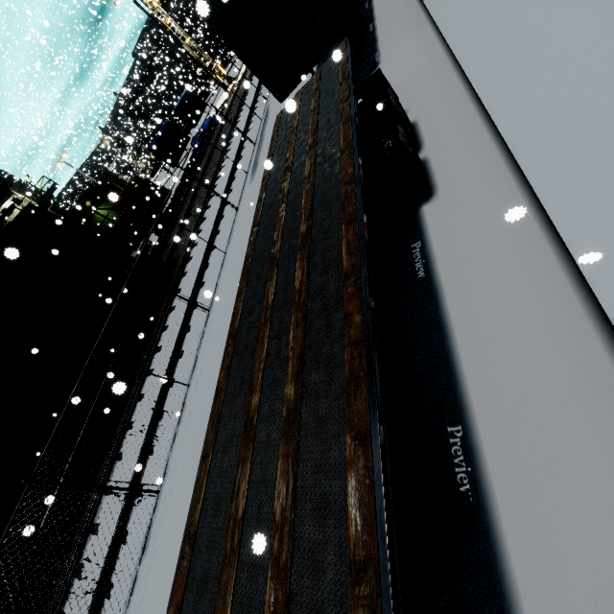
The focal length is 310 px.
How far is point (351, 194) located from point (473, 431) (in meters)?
2.66

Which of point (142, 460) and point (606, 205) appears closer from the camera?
point (606, 205)

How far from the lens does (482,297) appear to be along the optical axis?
3.43m

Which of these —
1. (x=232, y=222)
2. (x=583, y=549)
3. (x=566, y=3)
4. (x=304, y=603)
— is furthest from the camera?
(x=232, y=222)

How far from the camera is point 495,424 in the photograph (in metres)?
2.83

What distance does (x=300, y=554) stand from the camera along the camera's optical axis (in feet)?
6.21

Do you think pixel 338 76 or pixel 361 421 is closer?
pixel 361 421

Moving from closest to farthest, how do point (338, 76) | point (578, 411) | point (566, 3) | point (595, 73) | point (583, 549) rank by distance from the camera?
1. point (583, 549)
2. point (578, 411)
3. point (595, 73)
4. point (566, 3)
5. point (338, 76)

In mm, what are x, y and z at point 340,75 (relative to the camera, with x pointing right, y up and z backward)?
(561, 3927, -5203)

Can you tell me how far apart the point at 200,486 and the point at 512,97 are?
559cm

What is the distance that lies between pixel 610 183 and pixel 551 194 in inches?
16.0

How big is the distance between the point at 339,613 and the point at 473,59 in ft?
21.7

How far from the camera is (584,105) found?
3.06 meters

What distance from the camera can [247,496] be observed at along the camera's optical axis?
7.98 feet

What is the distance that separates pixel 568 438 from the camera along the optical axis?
2436 millimetres

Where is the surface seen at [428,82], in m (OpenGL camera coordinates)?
(2.43, 4.51, -6.16)

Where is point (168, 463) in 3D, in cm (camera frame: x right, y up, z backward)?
(-277, -313, -613)

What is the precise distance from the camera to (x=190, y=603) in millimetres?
2365

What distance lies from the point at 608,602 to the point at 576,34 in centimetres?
536

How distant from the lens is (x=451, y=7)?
586cm

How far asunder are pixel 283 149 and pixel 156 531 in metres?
7.24

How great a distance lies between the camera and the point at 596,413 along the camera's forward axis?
238 centimetres

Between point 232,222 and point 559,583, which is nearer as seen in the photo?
point 559,583
